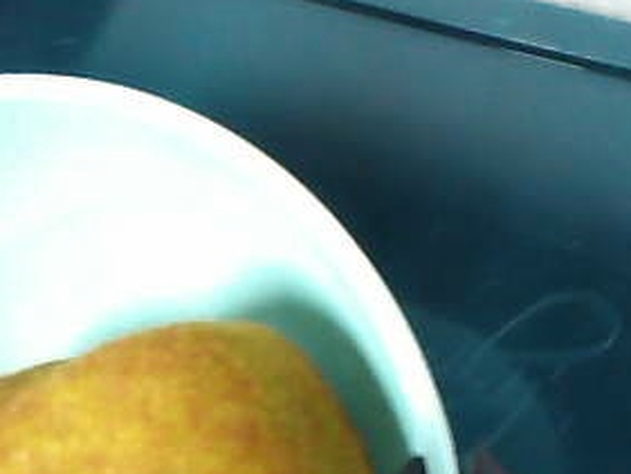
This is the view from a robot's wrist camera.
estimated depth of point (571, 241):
195 millimetres.
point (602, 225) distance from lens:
194 millimetres.
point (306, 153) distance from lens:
216 millimetres.
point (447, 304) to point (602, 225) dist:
34 millimetres.
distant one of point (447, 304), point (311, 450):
Point (447, 304).
